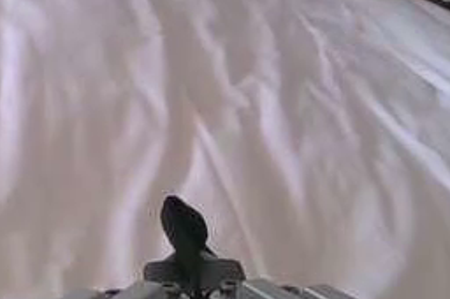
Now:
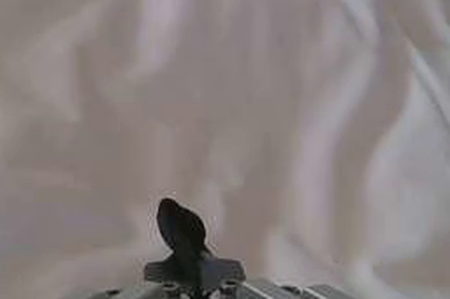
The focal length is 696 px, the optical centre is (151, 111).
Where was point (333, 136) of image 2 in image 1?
[135, 209]
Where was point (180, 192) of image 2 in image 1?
[32, 279]
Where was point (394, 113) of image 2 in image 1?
[180, 178]
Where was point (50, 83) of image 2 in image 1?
out of view
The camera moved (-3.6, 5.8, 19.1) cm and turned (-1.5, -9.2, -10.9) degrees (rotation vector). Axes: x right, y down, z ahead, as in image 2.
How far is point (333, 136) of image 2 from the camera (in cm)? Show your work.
Same point in image 1: (135, 209)
Lens distortion: small
With the camera's turn undone = (135, 209) rotated by (1.5, 9.2, 10.9) degrees = (230, 197)
Shift in x = 230 - 333 = -103 px
Pixels from centre = 230 - 151 = 79 px
Depth = (focal length * move right - pixels from centre * move ahead) / shift = (696 * (-3.6) - 79 * 19.1) / (-103) = (-2505.6 - 1508.9) / (-103) = -4014.5 / (-103) = 39.0 cm
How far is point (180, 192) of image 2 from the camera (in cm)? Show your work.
Same point in image 1: (32, 279)
Lens distortion: small
With the camera's turn undone = (32, 279) rotated by (1.5, 9.2, 10.9) degrees = (117, 243)
Shift in x = 117 - 180 = -63 px
Pixels from centre = 117 - 151 = -34 px
Depth = (focal length * move right - pixels from centre * move ahead) / shift = (696 * (-3.6) - (-34) * 19.1) / (-63) = (-2505.6 - (-649.4)) / (-63) = -1856.2 / (-63) = 29.5 cm
